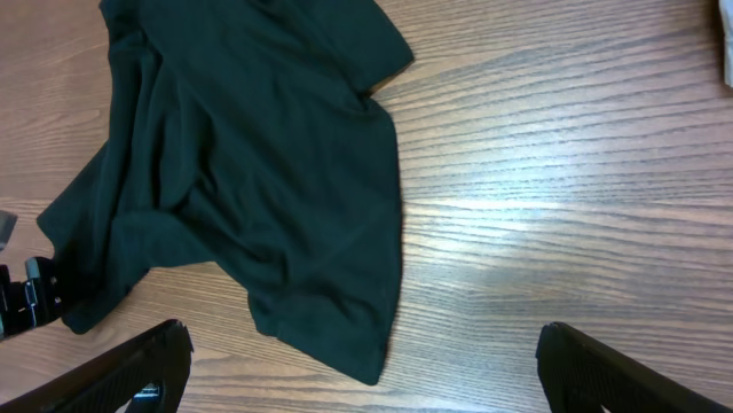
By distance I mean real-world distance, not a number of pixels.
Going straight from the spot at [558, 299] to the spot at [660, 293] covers 6 cm.
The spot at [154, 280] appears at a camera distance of 44 cm.
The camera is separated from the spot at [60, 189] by 52 cm.
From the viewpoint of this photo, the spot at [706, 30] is 25 cm away.
